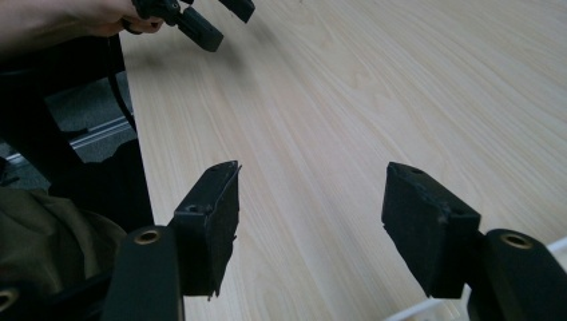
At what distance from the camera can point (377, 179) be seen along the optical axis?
0.25 meters

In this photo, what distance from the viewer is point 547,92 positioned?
0.908 ft

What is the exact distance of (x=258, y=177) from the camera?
0.27m

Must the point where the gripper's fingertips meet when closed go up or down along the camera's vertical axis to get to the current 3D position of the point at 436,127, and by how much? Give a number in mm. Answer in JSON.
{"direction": "up", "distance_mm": 37}

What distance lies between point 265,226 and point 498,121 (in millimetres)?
234

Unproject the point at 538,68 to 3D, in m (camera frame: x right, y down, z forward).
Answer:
(0.260, -0.093, 0.294)

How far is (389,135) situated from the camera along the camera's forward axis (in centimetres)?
27.5

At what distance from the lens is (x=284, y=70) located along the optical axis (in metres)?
0.34

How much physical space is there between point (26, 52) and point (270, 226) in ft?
1.21

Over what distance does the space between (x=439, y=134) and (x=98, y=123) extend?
141.0 centimetres

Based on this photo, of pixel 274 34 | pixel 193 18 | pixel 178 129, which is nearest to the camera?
pixel 193 18

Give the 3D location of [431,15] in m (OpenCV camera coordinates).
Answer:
(0.186, -0.182, 0.363)

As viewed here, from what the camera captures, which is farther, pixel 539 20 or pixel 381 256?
pixel 539 20

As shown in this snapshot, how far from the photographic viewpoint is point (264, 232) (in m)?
0.24

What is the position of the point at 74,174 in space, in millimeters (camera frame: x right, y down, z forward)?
(-293, 20, 405)

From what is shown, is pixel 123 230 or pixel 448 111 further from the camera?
pixel 123 230

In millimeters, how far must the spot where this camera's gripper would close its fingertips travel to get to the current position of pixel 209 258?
52

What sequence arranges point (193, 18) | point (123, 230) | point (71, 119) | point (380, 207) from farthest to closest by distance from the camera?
point (71, 119), point (123, 230), point (193, 18), point (380, 207)

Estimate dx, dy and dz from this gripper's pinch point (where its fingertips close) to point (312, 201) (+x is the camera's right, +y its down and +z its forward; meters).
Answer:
(0.016, 0.028, 0.137)

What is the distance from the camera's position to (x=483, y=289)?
2.52 inches

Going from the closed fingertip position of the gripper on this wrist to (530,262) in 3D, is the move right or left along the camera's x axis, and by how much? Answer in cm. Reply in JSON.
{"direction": "right", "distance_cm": 4.1}

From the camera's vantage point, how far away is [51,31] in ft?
1.07

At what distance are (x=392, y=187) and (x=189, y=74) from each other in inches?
13.04

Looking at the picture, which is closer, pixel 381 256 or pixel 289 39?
pixel 381 256

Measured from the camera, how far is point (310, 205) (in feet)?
0.81

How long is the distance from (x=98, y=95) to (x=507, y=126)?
159.4cm

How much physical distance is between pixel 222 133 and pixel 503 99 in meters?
0.28
